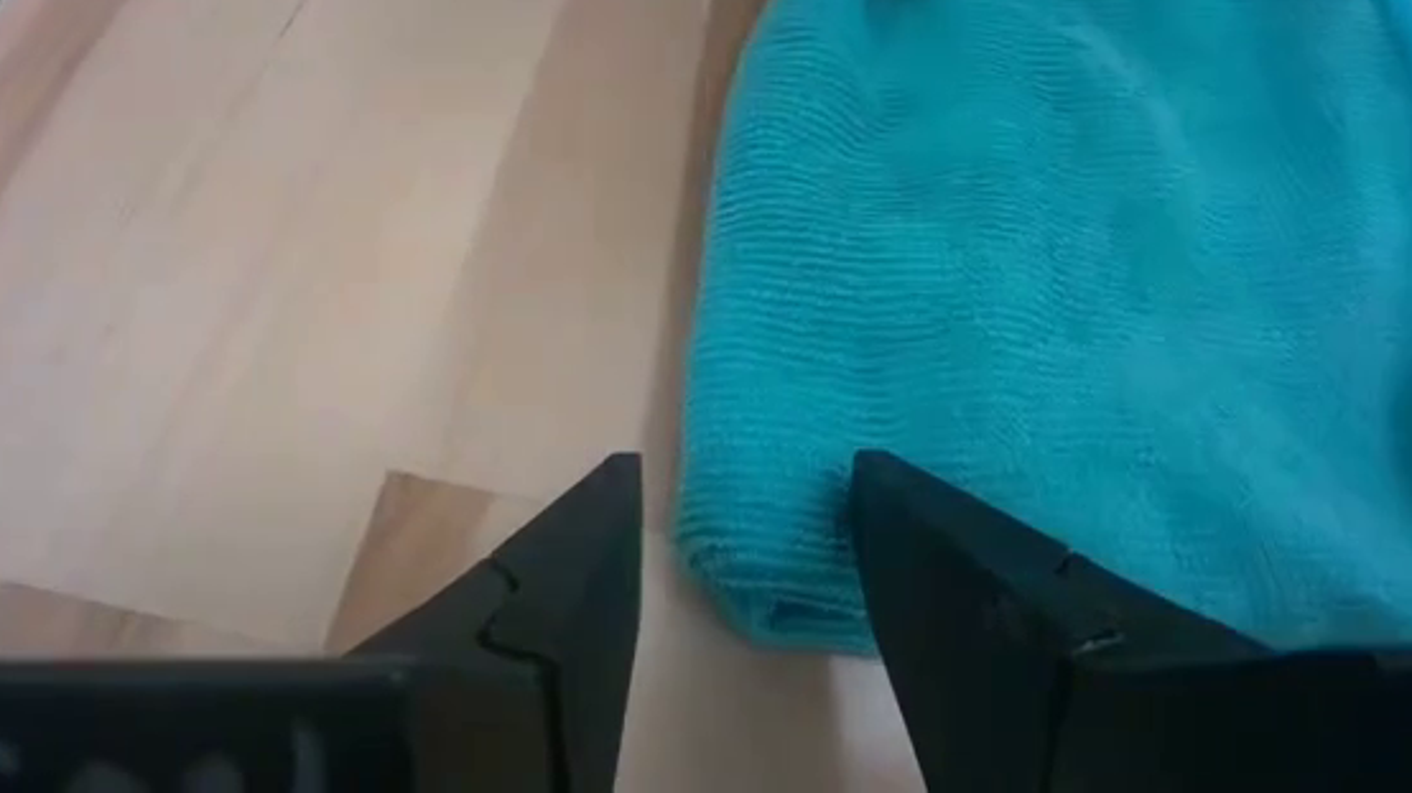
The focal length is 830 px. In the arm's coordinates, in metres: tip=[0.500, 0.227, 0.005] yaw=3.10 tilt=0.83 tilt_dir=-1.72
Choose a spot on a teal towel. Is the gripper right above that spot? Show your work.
Teal towel: pixel (1092, 256)
Spot straight below the gripper: (741, 486)
Offset right in the image: about 0.062 m
Offset up in the image: about 0.043 m
Image right, in the arm's axes = (cos(yaw), sin(yaw)) = (cos(3.10), sin(3.10)) = (-0.999, 0.042)
Image up, in the arm's axes = (-sin(yaw), cos(yaw)) = (-0.042, -0.999)
Move = offset right * image right + offset up * image up = 0.062 * (-0.999, 0.042) + 0.043 * (-0.042, -0.999) = (-0.064, -0.040) m
Goal = tip + move = (0.500, 0.227) + (-0.064, -0.040) = (0.436, 0.187) m
Length of the move = sqrt((-0.064)^2 + (-0.040)^2) = 0.075 m
Lined up (within 0.02 m)? 0.075 >= 0.02, so no
